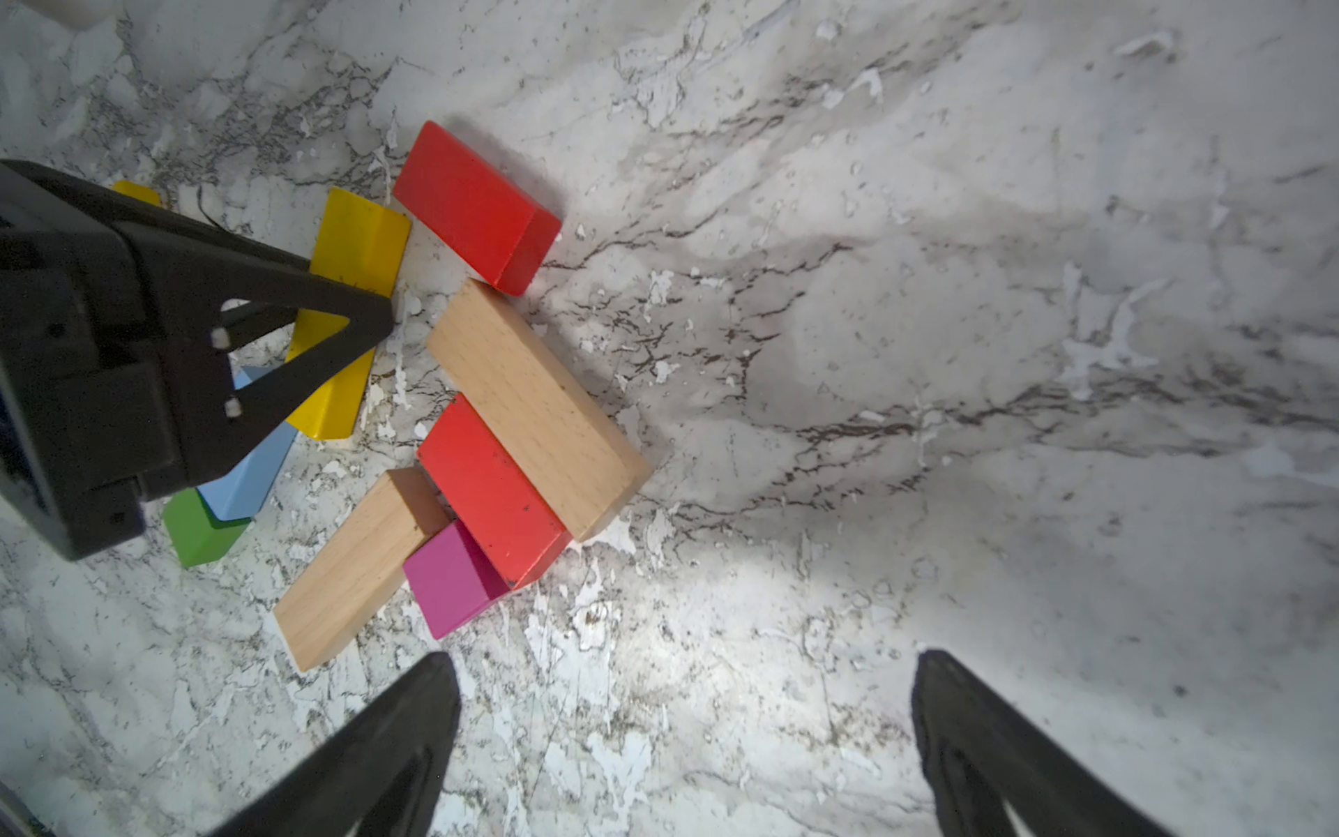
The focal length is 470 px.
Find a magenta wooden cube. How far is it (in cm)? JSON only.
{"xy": [457, 582], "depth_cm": 16.4}
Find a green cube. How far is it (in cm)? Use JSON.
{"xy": [202, 536], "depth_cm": 21.6}
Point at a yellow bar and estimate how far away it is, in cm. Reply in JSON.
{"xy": [365, 234], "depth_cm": 18.0}
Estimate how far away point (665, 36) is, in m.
0.154
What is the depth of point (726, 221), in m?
0.147
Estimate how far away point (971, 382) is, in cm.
12.4
